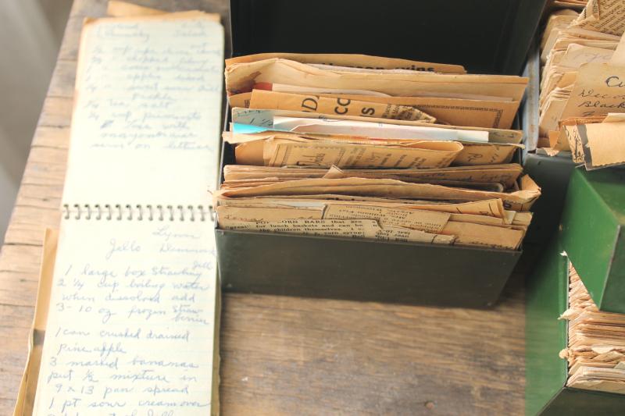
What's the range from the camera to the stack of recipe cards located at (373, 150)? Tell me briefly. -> Close to 16.6 inches.
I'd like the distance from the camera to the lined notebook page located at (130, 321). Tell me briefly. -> The depth is 18.3 inches.
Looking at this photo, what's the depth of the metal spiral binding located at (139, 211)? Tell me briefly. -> 19.2 inches or so.
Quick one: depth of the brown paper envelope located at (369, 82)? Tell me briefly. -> Somewhere near 17.0 inches.
